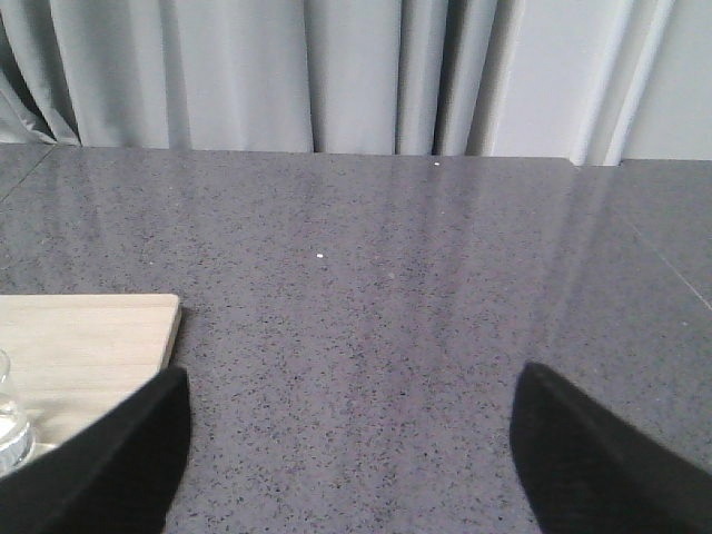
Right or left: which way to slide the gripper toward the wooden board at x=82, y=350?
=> Looks like left.
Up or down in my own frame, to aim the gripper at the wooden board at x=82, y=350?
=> The gripper should go down.
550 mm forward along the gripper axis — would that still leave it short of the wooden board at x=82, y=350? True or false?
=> false
